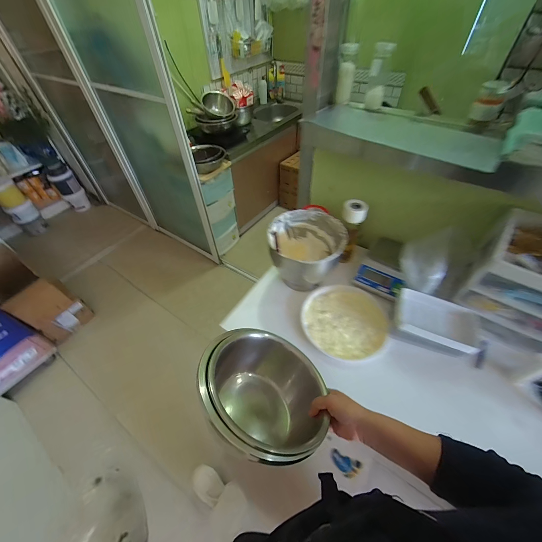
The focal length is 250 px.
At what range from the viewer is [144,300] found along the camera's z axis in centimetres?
195.0

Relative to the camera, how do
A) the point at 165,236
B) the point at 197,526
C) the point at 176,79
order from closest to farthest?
1. the point at 197,526
2. the point at 176,79
3. the point at 165,236

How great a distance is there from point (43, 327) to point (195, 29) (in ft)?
7.16

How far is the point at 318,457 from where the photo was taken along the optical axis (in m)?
1.23

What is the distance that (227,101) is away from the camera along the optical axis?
173.5cm

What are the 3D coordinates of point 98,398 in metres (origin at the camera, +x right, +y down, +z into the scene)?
(-1.023, 0.757, 1.488)

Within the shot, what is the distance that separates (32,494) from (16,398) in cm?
70.4

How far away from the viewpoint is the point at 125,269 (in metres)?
2.38

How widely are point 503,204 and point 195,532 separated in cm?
170.4

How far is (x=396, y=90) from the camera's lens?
70.67 inches

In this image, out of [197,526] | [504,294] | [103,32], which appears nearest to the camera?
[504,294]

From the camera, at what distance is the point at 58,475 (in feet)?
3.88

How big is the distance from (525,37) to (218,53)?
1.84 m

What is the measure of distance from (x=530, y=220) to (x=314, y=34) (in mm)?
778

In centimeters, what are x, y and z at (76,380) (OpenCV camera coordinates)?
(-120.6, 67.7, 155.1)

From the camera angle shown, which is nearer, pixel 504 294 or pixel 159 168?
pixel 504 294

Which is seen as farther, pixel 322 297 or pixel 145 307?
pixel 145 307

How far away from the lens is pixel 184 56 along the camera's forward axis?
1678mm

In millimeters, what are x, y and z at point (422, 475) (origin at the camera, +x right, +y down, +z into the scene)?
(233, 313, 384)

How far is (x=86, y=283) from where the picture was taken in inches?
76.99

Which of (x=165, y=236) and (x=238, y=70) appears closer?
(x=238, y=70)

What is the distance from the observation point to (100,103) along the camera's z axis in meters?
1.63

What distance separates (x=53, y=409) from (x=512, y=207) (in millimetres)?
2304
